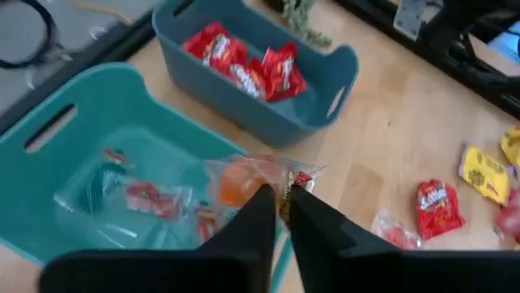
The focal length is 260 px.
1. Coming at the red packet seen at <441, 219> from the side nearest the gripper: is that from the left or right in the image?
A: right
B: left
B
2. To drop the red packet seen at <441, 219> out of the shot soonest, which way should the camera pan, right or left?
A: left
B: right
A
